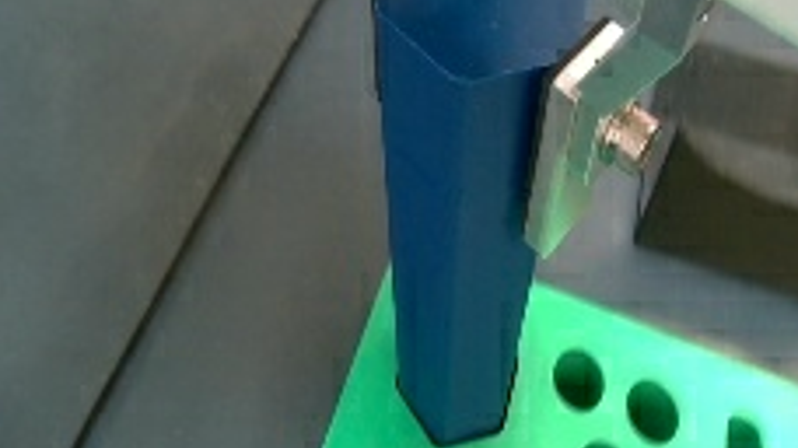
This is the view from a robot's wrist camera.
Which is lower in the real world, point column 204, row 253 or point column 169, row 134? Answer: point column 204, row 253
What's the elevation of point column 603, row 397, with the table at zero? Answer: about 0.051m
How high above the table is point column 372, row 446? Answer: about 0.050m
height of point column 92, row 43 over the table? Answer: about 0.079m
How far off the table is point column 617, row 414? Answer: about 0.051m
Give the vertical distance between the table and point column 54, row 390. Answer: about 0.022m
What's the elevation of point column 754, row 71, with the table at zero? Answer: about 0.032m
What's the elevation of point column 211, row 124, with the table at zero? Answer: about 0.018m
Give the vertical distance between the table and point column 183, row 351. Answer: about 0.000m
